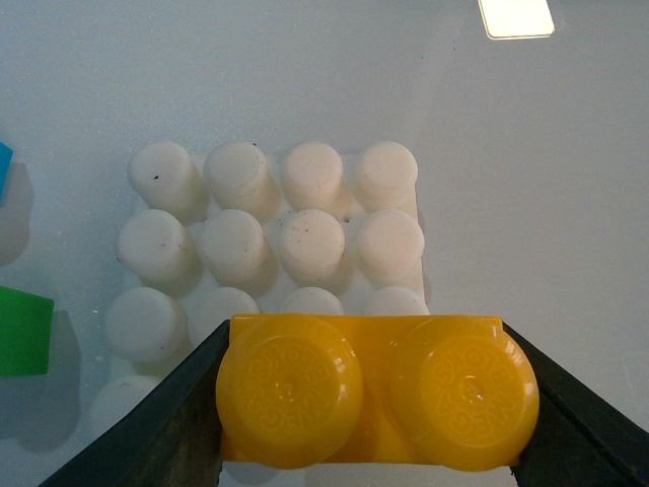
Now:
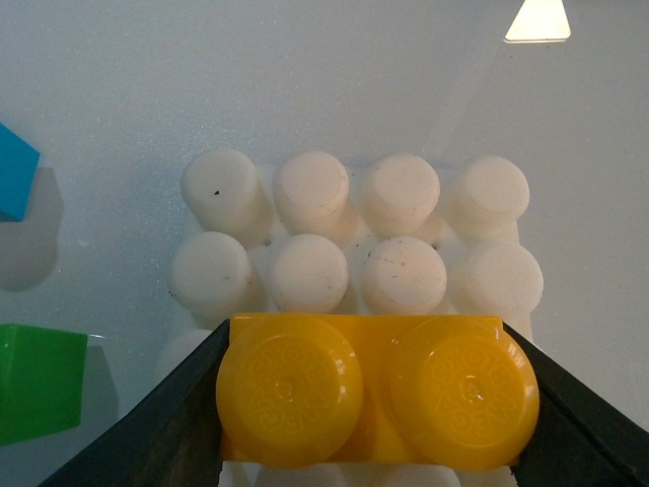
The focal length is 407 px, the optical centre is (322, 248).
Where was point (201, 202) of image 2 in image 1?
[143, 185]
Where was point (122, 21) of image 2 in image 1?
[83, 33]
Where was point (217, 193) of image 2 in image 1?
[156, 177]
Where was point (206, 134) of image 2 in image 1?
[156, 130]
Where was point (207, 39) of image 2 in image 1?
[158, 47]
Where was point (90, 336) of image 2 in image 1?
[55, 297]
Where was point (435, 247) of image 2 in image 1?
[342, 218]
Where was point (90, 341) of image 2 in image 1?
[56, 302]
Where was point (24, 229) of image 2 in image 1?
[0, 214]
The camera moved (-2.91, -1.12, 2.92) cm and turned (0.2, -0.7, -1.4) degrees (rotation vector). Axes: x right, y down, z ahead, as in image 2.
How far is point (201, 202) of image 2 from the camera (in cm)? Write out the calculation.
Same point in image 1: (143, 185)
Lens distortion: small
Corrected for the turn = (143, 185) rotated by (-0.2, 0.7, 1.4) degrees = (151, 183)
Parallax in x = 151 - 201 = -50 px
Pixels from centre = 151 - 322 = -171 px
Depth = (focal length * move right - pixels from centre * move ahead) / parallax = (407 * (-2.91) - (-171) * 2.92) / (-50) = (-1184.37 - (-499.32)) / (-50) = -685.05 / (-50) = 13.7 cm
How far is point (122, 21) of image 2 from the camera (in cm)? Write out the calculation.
Same point in image 1: (83, 33)
Lens distortion: small
Corrected for the turn = (83, 33) rotated by (-0.2, 0.7, 1.4) degrees = (95, 31)
Parallax in x = 95 - 122 = -27 px
Pixels from centre = 95 - 322 = -227 px
Depth = (focal length * move right - pixels from centre * move ahead) / parallax = (407 * (-2.91) - (-227) * 2.92) / (-27) = (-1184.37 - (-662.84)) / (-27) = -521.53 / (-27) = 19.3 cm
